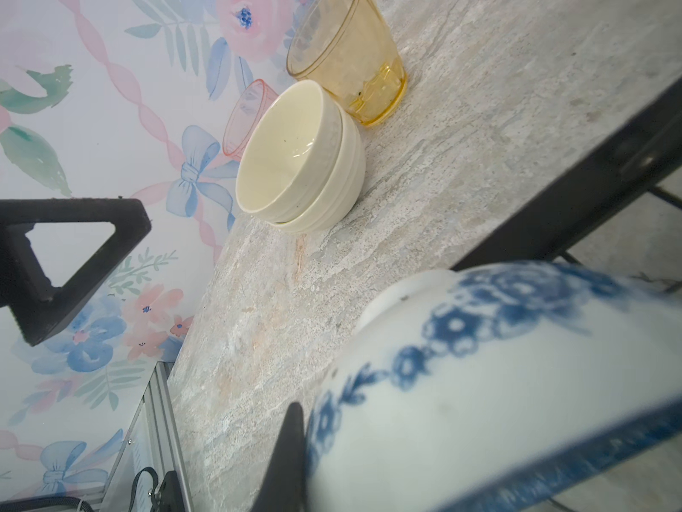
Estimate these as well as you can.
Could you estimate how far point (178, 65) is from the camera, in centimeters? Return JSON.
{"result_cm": 41.5}

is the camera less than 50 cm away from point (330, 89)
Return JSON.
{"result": true}

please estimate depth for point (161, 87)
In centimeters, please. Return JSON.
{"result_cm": 40.8}

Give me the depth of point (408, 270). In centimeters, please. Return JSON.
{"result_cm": 22.2}

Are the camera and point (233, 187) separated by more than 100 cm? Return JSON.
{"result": false}

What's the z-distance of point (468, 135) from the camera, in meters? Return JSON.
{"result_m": 0.222}

